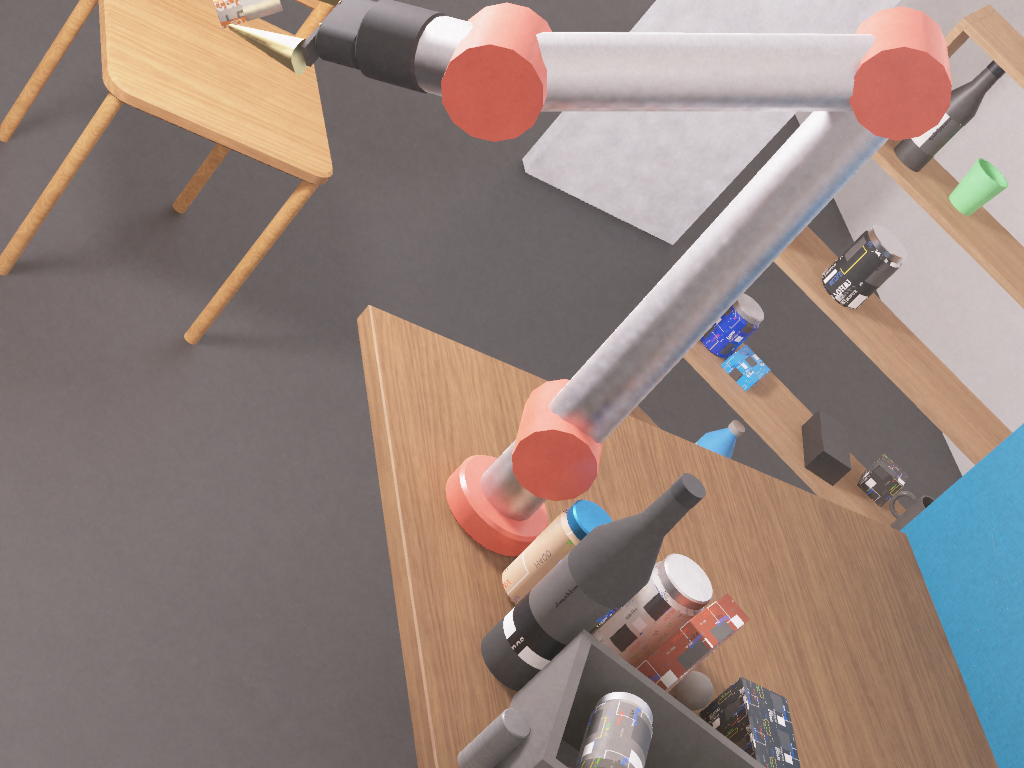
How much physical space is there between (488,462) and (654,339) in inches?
11.52

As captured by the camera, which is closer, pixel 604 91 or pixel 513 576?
pixel 604 91

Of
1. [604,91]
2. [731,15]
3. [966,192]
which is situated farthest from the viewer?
[731,15]

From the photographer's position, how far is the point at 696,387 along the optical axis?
4640mm

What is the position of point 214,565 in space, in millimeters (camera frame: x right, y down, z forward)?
(-498, 304, 3166)

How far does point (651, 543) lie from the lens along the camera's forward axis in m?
1.836

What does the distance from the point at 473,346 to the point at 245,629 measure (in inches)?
46.72

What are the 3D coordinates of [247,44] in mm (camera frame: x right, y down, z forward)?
(-481, -617, 3436)

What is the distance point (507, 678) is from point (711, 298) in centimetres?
43.8

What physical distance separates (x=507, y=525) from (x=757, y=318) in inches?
61.18

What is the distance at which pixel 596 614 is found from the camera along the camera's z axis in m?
1.870

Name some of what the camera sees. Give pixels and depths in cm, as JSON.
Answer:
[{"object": "jar", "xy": [657, 609], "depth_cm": 198.1}, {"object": "bottle", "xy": [585, 587], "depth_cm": 185.6}]

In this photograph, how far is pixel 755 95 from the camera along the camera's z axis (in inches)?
67.79

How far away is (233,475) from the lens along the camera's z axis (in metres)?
3.351

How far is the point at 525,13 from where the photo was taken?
5.615ft

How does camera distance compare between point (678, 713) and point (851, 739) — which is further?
point (851, 739)

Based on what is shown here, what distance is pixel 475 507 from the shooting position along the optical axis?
2052 mm

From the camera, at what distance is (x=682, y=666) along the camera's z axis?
192.6cm
